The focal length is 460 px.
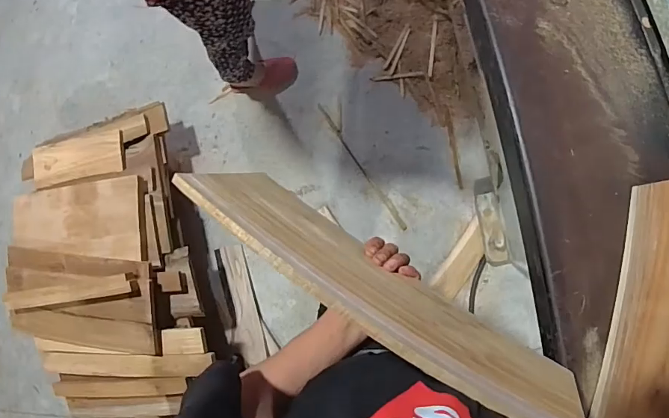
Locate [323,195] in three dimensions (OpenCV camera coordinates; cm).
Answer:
(-3.6, -4.5, 151.0)

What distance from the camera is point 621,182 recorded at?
0.582 meters

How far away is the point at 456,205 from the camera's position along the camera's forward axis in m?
1.479

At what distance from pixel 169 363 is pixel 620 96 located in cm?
116.8

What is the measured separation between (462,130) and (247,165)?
73.5cm

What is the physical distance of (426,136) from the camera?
1501 millimetres

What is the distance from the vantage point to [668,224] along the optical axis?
49.3 centimetres

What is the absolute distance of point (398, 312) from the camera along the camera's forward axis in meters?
0.463

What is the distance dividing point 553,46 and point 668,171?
0.902 ft

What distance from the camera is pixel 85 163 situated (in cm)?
121.7

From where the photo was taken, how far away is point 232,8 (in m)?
0.877

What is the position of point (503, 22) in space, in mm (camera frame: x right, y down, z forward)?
(255, -281, 622)

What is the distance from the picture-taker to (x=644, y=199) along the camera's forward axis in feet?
1.807

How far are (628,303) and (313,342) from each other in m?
0.425

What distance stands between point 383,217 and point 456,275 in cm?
30.1

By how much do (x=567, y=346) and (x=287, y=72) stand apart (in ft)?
4.193

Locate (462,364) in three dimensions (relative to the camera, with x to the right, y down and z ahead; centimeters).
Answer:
(11.9, 15.5, 41.9)

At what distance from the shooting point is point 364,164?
152.1 centimetres
